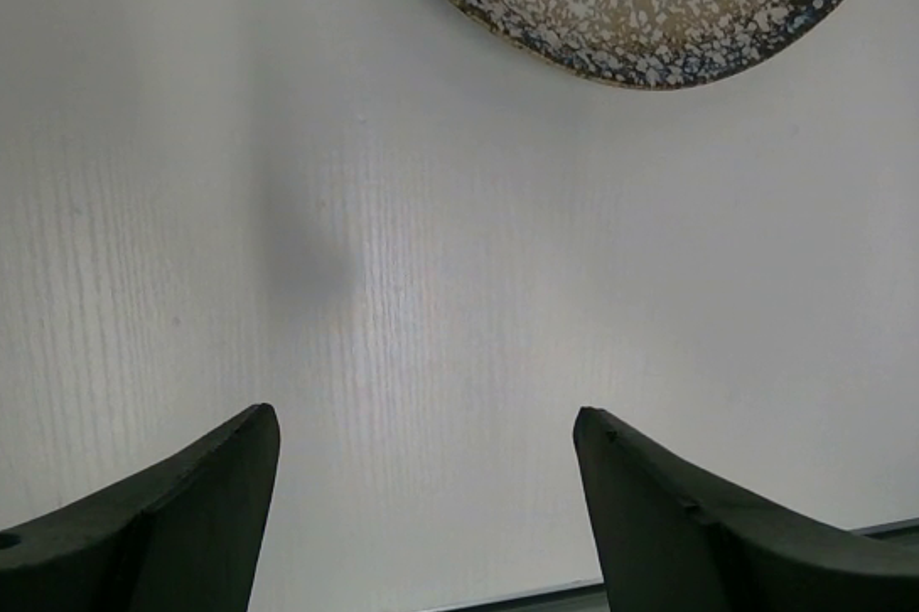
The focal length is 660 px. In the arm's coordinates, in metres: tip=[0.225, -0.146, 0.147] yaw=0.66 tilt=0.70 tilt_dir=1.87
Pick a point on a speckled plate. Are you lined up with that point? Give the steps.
Speckled plate: at (648, 9)
Spot straight below the gripper: (341, 316)
Error right in the picture ~ 0.130 m
Error up in the picture ~ 0.128 m
Picture right, in the arm's axes = (cos(yaw), sin(yaw)) = (cos(0.66), sin(0.66)) = (0.790, 0.613)
Picture up, in the arm's axes = (-sin(yaw), cos(yaw)) = (-0.613, 0.790)
Move = error right * picture right + error up * picture up = 0.130 * (0.790, 0.613) + 0.128 * (-0.613, 0.790) = (0.024, 0.181) m
New position = tip + move = (0.225, -0.146) + (0.024, 0.181) = (0.249, 0.035) m
Distance to move = sqrt(0.024**2 + 0.181**2) = 0.183 m
Lined up (within 0.02 m)? 0.183 >= 0.02, so no
